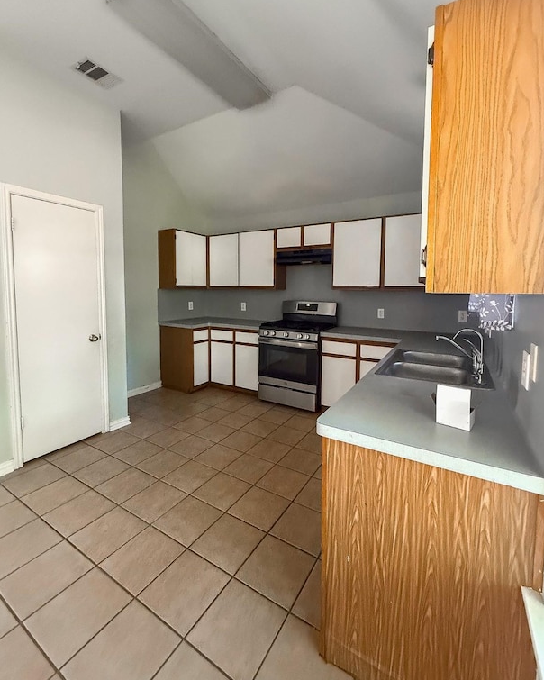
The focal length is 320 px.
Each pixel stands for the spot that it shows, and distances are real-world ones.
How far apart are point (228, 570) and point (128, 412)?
7.82 feet

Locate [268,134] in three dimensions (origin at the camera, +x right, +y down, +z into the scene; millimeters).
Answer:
(-32, -2128, 3273)

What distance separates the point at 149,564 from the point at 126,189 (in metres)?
3.84

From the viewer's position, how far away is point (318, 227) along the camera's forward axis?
3.73 metres

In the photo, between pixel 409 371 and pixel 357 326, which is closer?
pixel 409 371

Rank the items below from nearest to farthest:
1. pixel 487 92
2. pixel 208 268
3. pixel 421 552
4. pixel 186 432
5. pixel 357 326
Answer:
pixel 487 92 → pixel 421 552 → pixel 186 432 → pixel 357 326 → pixel 208 268

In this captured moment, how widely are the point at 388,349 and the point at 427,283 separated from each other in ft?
7.42

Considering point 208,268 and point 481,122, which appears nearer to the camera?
point 481,122

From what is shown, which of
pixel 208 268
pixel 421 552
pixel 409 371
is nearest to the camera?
pixel 421 552

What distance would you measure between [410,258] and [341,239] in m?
0.78

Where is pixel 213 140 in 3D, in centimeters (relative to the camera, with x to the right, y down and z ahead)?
(-65, -224, 356)

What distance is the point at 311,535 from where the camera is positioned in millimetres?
1842

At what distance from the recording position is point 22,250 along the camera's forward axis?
7.85 ft

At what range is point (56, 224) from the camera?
2567mm

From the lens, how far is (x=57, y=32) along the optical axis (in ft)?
6.83

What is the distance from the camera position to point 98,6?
1.91 metres

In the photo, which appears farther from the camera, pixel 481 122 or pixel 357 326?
pixel 357 326

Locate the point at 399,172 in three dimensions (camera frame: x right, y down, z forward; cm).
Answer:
(134, -177, 334)

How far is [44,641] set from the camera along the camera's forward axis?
1.29 m

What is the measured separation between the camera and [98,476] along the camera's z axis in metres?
2.41

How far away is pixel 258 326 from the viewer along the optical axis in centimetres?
407

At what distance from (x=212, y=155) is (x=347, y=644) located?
4.33 meters

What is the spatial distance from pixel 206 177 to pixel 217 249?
93 centimetres
